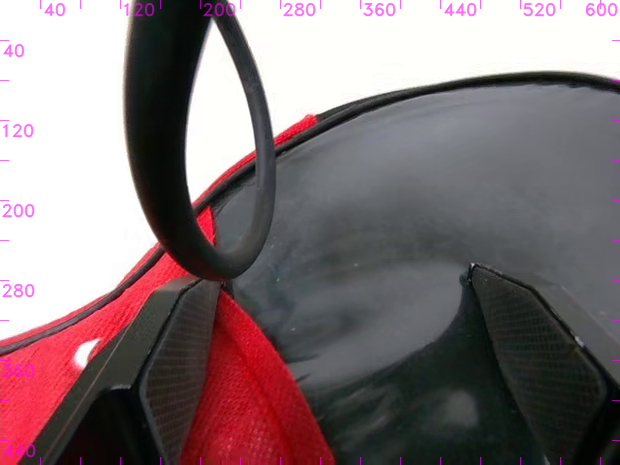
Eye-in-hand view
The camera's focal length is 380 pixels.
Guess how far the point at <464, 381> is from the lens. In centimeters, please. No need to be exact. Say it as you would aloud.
Nine centimetres
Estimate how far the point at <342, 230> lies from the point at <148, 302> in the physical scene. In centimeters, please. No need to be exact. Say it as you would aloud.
Six centimetres
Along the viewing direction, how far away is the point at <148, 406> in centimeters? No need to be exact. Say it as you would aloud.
Six centimetres
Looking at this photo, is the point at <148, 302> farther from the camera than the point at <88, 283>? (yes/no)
No
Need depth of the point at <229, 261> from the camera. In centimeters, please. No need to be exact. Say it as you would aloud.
Seven centimetres
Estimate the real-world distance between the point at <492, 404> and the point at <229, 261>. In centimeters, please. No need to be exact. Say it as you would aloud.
Seven centimetres
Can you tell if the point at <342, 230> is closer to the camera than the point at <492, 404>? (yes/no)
No
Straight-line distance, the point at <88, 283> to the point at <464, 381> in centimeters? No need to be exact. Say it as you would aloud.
Eleven centimetres
